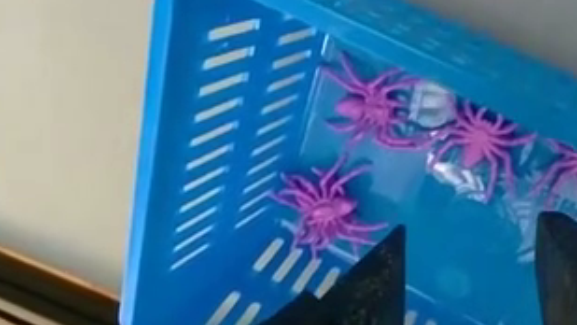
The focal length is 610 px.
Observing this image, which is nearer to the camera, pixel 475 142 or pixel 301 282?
pixel 475 142

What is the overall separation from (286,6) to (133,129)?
0.130 metres

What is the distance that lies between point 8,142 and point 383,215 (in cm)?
15.8

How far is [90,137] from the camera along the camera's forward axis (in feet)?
0.780

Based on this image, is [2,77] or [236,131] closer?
[236,131]

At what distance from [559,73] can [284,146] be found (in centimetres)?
8.4

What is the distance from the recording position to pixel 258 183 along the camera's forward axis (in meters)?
0.189

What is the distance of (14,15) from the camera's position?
22.6 cm

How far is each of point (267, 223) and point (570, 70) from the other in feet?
0.353

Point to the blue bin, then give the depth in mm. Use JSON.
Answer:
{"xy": [226, 150], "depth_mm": 164}

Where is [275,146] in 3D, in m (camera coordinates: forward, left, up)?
(0.183, 0.003, 0.005)

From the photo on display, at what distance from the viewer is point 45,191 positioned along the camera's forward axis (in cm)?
26.6

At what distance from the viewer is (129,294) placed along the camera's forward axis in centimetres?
16.6

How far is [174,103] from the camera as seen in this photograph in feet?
0.444

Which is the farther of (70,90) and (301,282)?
(70,90)

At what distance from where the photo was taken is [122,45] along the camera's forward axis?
0.209 m

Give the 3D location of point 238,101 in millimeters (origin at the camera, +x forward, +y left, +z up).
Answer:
(156, 12, 15)

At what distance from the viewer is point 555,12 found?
0.453ft
